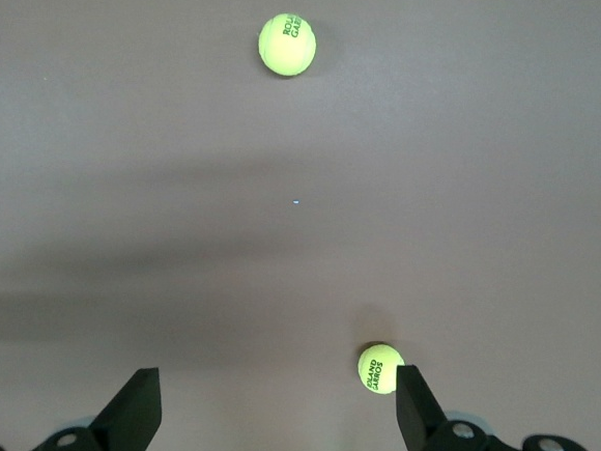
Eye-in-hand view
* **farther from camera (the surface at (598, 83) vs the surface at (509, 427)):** The surface at (509, 427)
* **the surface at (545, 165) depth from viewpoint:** 54.7 centimetres
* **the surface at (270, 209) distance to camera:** 56.4 centimetres
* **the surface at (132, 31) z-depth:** 50.7 centimetres
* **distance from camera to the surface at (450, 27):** 50.5 centimetres
